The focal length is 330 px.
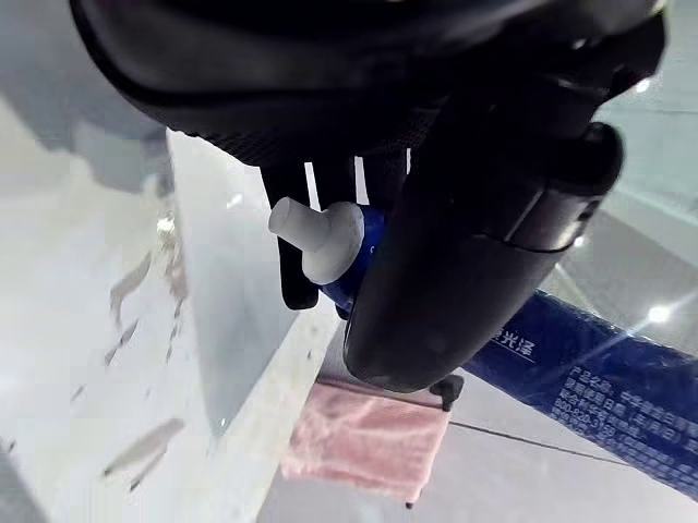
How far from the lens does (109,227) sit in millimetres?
112

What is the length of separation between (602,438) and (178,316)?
0.170 metres

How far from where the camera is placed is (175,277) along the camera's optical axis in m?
0.150

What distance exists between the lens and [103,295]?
11.6 centimetres

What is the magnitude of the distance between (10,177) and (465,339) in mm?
116

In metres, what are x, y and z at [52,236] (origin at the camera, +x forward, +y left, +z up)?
(0.095, 0.090, 0.011)

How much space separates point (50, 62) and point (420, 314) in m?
0.112

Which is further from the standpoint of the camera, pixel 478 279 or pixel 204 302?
pixel 204 302

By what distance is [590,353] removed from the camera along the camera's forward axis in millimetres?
86

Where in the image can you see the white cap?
[316,231]

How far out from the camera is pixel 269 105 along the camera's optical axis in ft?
0.171

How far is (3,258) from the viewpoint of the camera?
8.4 cm

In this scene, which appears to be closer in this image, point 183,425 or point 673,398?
point 673,398

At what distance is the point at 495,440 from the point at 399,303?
28.12 inches

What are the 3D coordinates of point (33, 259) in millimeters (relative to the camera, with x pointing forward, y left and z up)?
(91, 92, 4)

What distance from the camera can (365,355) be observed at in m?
0.072

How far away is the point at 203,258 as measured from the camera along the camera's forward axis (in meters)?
0.170

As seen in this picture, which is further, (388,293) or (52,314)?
(52,314)
